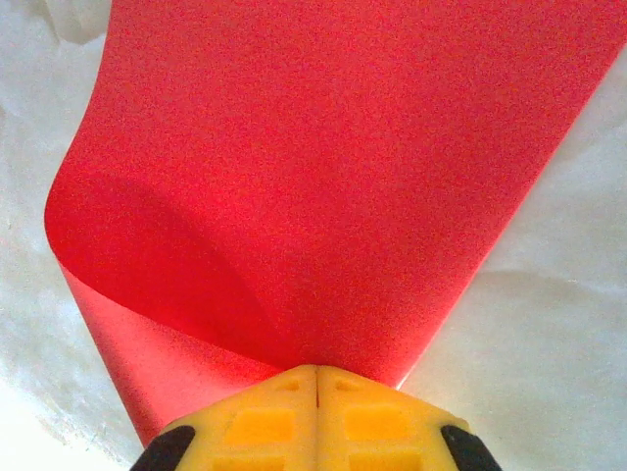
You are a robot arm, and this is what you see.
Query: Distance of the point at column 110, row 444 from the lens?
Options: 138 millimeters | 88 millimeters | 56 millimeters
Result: 138 millimeters
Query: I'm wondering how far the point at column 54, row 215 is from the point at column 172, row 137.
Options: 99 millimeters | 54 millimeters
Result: 54 millimeters
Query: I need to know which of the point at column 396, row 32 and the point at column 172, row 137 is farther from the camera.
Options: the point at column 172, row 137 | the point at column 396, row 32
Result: the point at column 172, row 137
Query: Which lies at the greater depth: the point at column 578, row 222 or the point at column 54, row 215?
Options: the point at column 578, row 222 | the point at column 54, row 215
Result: the point at column 54, row 215
